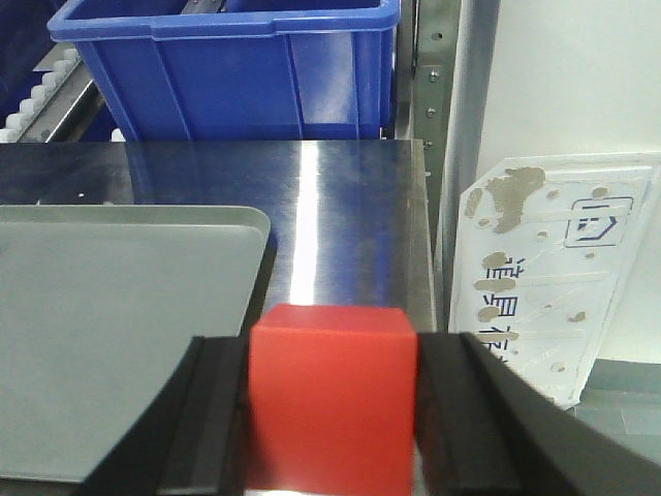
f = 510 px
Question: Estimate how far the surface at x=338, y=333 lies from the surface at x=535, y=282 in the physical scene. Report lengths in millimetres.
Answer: 931 millimetres.

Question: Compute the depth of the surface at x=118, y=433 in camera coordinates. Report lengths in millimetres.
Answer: 312 millimetres.

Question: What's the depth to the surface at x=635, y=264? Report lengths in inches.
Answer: 36.3 inches.

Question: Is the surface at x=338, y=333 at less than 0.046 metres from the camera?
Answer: No.

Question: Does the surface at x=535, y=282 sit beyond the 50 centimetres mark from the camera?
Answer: Yes.

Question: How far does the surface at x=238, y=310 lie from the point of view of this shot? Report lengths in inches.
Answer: 15.0 inches.

